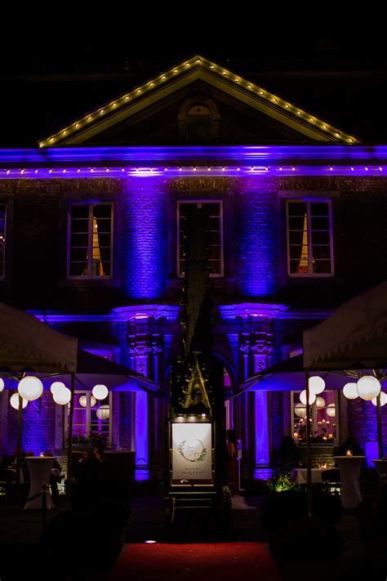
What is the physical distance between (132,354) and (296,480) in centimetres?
567

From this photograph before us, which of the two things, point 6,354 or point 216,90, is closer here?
point 6,354

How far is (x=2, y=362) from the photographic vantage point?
892 centimetres

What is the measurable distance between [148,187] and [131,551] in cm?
1196

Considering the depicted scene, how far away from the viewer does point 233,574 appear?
8789mm

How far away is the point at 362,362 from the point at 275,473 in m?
8.72

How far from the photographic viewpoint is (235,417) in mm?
20359

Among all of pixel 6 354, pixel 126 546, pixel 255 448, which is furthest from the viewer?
pixel 255 448

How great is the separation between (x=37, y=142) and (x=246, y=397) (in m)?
8.13

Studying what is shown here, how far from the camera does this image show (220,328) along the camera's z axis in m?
20.3

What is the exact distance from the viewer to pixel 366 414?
66.6ft

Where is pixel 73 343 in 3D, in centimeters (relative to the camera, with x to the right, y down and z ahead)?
(-146, 65, 1030)

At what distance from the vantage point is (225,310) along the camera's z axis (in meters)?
20.2

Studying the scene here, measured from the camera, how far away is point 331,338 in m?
8.91

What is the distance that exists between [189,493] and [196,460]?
49cm

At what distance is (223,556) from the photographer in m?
10.0

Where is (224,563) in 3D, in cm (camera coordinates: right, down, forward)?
(36, 309, 952)

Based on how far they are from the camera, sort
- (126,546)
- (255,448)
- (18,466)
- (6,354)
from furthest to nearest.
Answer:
(255,448) > (18,466) > (126,546) > (6,354)

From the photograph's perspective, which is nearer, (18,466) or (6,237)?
(18,466)

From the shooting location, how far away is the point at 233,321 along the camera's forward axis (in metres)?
20.3

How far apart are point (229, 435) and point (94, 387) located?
374 cm

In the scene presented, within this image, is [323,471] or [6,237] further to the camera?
[6,237]

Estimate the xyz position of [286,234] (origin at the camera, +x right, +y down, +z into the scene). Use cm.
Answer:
(230, -138, 2086)
